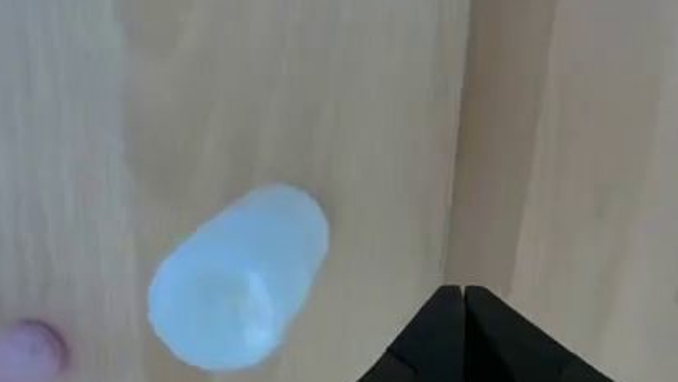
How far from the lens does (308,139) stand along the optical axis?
172mm

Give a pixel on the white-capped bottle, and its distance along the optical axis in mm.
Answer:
(237, 280), 124 mm

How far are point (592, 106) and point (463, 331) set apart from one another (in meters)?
0.155

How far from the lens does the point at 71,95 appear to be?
17.8 centimetres

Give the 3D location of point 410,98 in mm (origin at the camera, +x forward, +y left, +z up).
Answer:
(165, -23, 28)

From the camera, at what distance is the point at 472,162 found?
0.692 feet

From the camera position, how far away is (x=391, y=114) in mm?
167

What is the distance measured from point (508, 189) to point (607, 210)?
0.141 ft

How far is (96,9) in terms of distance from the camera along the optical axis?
0.170 meters

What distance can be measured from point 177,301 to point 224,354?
16mm

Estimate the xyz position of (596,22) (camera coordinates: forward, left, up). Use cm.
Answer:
(19.3, -9.7, 6.4)

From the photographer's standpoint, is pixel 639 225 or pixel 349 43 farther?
pixel 639 225

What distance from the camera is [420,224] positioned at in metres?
0.174

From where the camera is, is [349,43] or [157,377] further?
[157,377]

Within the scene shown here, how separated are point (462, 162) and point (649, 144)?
76 millimetres

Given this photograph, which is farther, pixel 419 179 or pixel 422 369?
pixel 419 179

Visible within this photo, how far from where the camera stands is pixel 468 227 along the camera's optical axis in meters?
0.217

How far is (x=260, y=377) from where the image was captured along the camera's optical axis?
7.70 inches
